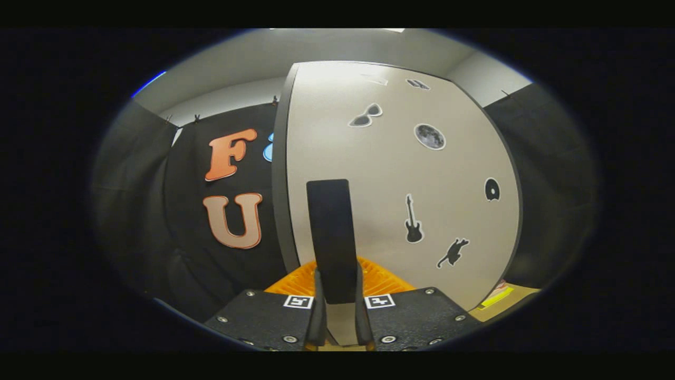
Can you tell how far the surface at column 364, row 274 is from the camera?
From the lens, the surface at column 364, row 274 is about 11.1 centimeters away.

i need the depth for the surface at column 258, row 186
From the viewpoint of this photo, the surface at column 258, row 186 is 67.5 centimeters away.

How long would a straight line from the surface at column 254, row 269 to the surface at column 227, row 276 be?
The Euclidean distance from the surface at column 254, row 269 to the surface at column 227, row 276 measures 18.3 centimeters.

